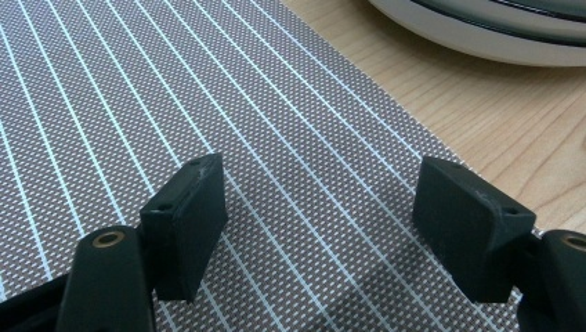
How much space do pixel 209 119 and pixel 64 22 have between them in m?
0.10

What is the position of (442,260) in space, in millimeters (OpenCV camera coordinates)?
(40, 25, 79)

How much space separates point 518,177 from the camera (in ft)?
0.37

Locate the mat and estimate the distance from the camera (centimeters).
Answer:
[208,104], 12.8 centimeters

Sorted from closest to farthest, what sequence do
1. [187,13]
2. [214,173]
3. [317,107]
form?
[214,173] < [317,107] < [187,13]

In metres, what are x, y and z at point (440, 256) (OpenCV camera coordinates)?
(0.040, 0.024, 0.081)

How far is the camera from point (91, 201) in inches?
4.21

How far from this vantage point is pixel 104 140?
120mm

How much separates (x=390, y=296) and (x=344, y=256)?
0.02m

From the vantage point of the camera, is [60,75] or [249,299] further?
[60,75]

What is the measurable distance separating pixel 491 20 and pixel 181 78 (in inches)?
4.86

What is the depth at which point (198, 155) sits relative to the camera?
116 millimetres

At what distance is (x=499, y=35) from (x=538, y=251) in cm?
8.0

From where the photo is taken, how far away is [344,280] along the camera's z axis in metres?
0.10

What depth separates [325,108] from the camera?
0.419 feet

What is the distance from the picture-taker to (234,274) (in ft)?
0.31

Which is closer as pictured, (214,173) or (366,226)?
(214,173)

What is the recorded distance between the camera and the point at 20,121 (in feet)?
0.41
